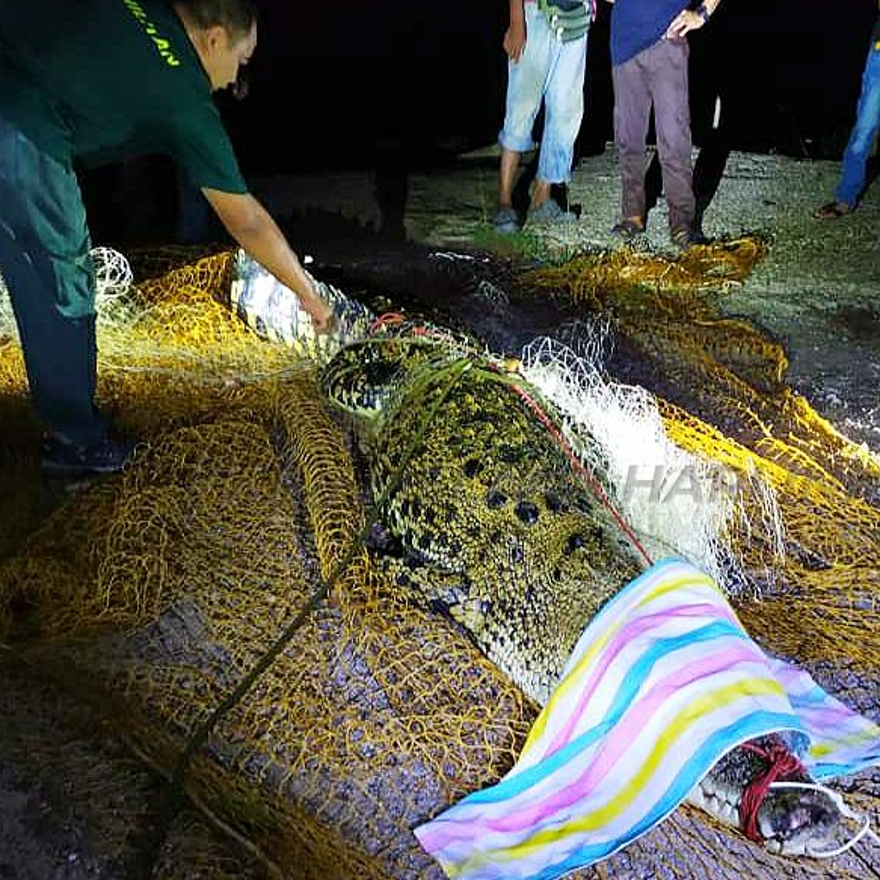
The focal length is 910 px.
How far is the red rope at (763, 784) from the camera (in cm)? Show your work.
Opposite edges: (768, 742), (762, 842)
True size ≈ 26.0 cm
Size in pixels = √((768 − 762)² + (842 − 742)²) = 100 px
Distance from the camera = focal length × true size / size in pixels = 910 × 26.0 / 100 = 236.6 cm
